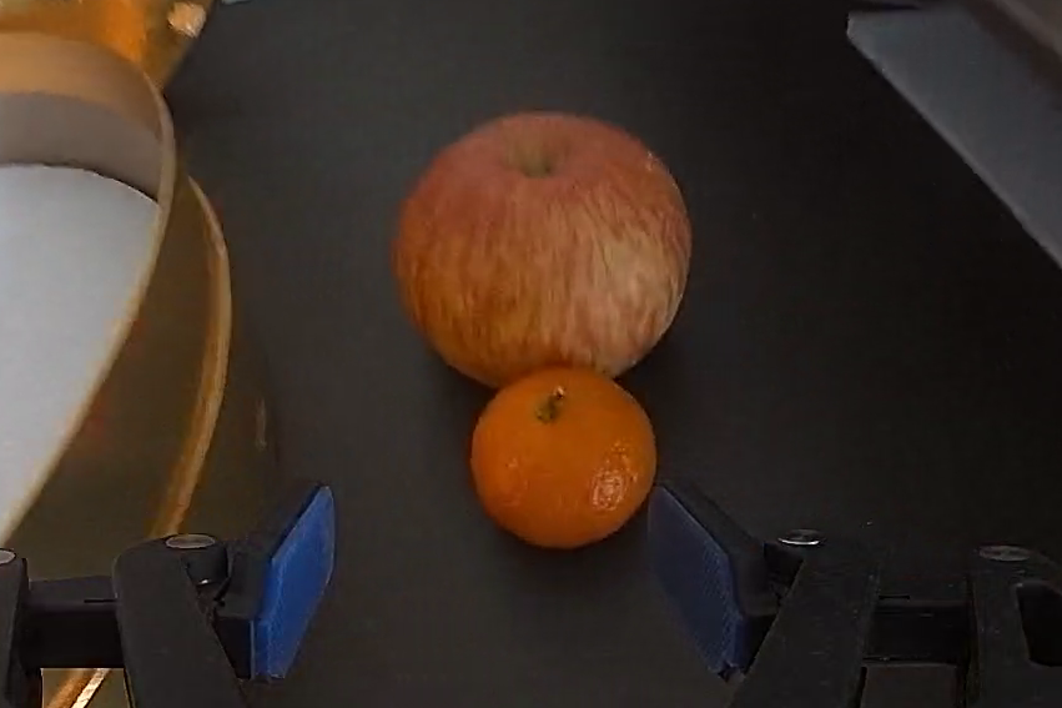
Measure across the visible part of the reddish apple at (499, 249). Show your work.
Physical span ≈ 7.8 cm
Opposite edges: (393, 259), (689, 233)
Apparent span = √((689 - 393)² + (259 - 233)²) = 297 px
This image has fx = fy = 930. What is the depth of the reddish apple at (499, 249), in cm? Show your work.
Depth = focal length × physical span / apparent span = 930 × 7.8 / 297 = 24.4 cm
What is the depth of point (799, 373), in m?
0.255
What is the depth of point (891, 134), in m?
0.336
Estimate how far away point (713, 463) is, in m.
0.237
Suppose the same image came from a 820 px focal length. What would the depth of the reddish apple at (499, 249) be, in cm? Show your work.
Depth = focal length × physical span / apparent span = 820 × 7.8 / 297 = 21.5 cm
